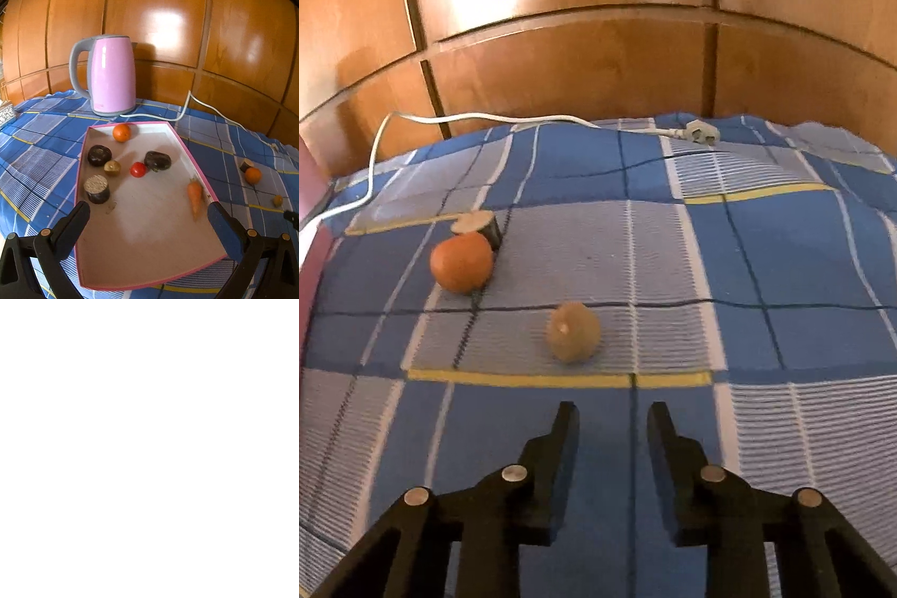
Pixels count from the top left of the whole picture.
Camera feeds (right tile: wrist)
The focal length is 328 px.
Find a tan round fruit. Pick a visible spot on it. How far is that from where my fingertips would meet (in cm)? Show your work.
Where the fingertips would meet: at (615, 414), depth ≈ 12.9 cm
Tan round fruit: at (573, 332), depth ≈ 14.8 cm
Forward = object depth - fingertip depth = 14.8 - 12.9 = 1.9 cm
Right of the fingertips ≈ -1.9 cm
Down from the fingertips ≈ -3.3 cm
Total distance = √(forward² + right² + down²) = √(1.9² + (-1.9)² + (-3.3)²) = 4.3 cm
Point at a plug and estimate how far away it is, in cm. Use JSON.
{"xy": [699, 131], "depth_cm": 28.7}
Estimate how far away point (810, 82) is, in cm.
30.9
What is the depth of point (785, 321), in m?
0.169
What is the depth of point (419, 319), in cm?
18.5
